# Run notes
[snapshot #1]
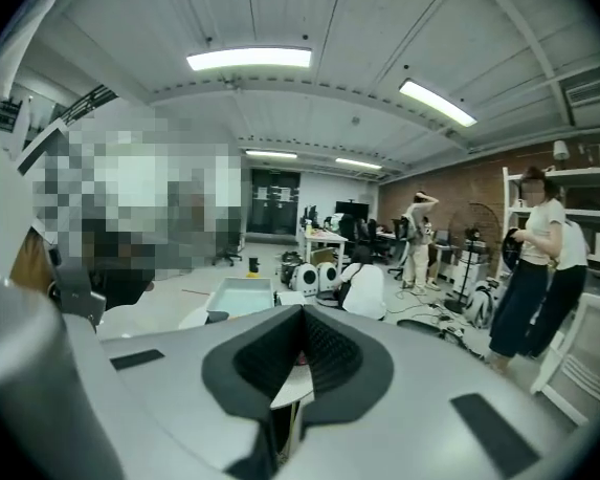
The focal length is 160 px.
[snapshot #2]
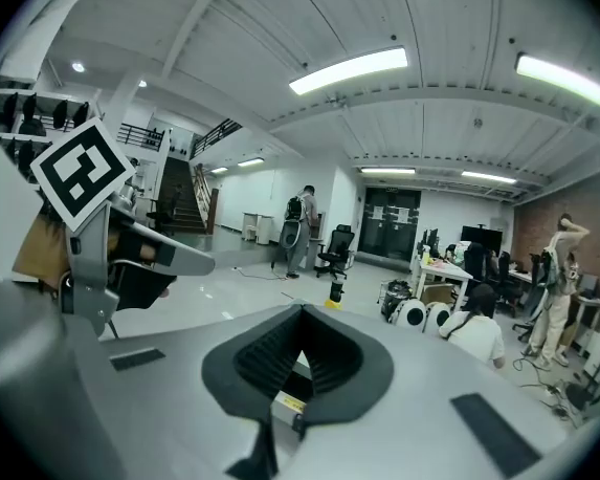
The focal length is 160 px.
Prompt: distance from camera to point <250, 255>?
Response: About 312 centimetres.

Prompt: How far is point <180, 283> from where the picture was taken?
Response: About 189 centimetres.

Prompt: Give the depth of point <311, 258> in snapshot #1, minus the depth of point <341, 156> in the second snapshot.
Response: -92 centimetres.

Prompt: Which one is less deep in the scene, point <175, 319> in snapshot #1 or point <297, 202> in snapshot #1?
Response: Point <175, 319> in snapshot #1.

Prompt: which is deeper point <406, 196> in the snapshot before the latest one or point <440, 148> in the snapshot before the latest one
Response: Point <406, 196> in the snapshot before the latest one.

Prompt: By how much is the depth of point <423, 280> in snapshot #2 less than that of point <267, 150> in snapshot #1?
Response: 185 centimetres.

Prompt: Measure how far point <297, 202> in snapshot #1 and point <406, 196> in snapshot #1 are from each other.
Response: About 327 centimetres.

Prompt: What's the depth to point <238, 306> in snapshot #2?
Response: About 173 centimetres.

